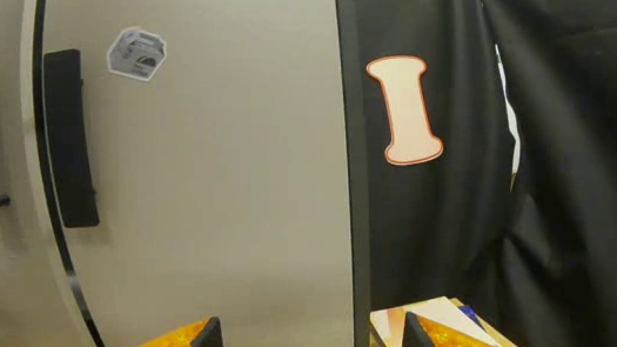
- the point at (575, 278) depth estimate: 28.1 inches
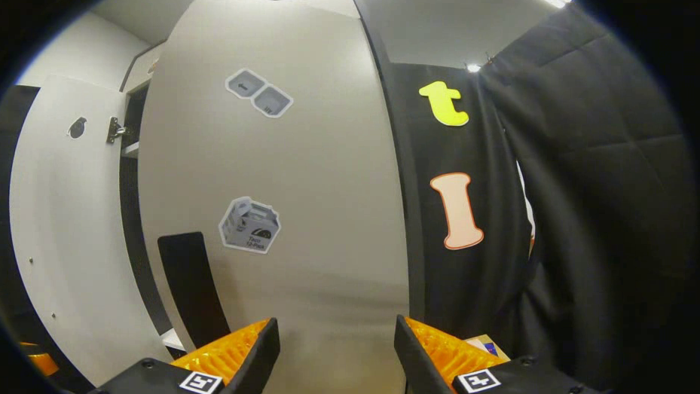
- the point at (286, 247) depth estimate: 9.5 inches
